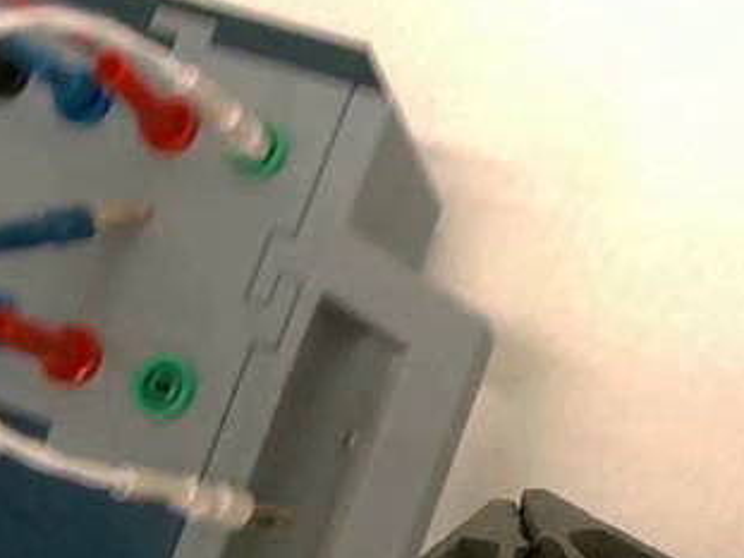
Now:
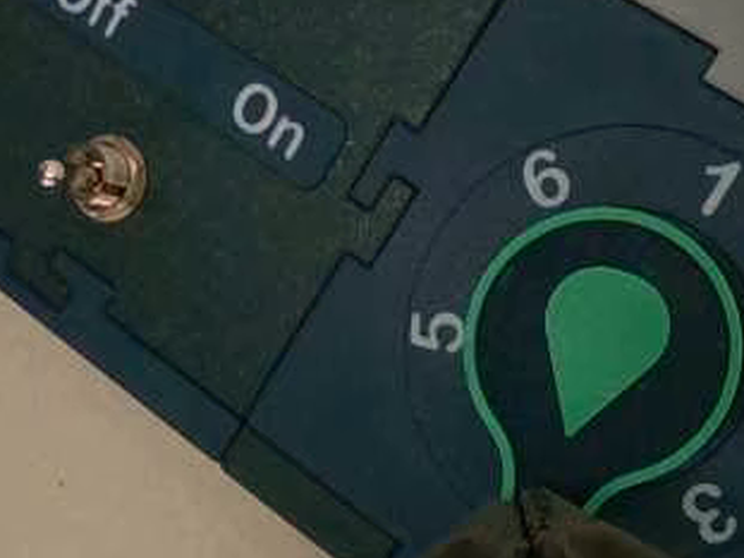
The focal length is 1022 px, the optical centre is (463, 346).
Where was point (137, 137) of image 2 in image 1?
out of view
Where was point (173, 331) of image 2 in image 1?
out of view
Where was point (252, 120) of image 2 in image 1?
out of view
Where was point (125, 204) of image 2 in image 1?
out of view
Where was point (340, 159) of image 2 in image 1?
out of view
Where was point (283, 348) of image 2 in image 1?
out of view
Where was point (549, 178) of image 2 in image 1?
out of view
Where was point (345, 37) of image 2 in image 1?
out of view
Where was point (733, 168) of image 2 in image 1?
out of view
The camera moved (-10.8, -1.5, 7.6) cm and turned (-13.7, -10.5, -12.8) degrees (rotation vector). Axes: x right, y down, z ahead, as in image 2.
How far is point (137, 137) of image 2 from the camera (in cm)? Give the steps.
Match in image 1: out of view, so can't triangulate
Depth by eye ≈ 19.4 cm
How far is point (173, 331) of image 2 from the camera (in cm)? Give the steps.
Match in image 1: out of view, so can't triangulate
Depth by eye ≈ 19.3 cm
